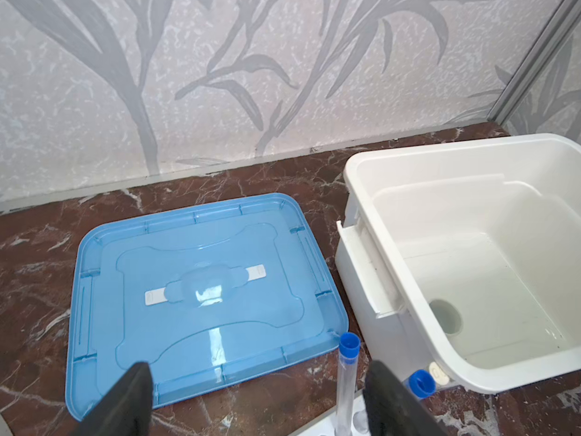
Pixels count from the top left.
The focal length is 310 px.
measured depth of point (297, 345) = 406 mm.
depth at point (176, 173) = 565 mm.
point (458, 390)/point (327, 429) farther from lens = Point (458, 390).
